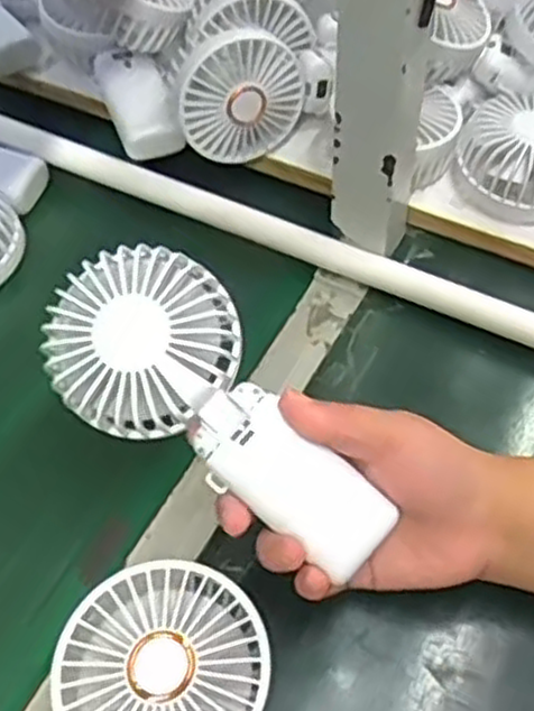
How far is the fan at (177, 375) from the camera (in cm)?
36.9
